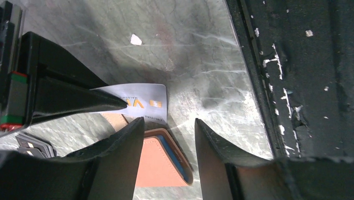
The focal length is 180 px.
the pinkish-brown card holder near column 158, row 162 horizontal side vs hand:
left
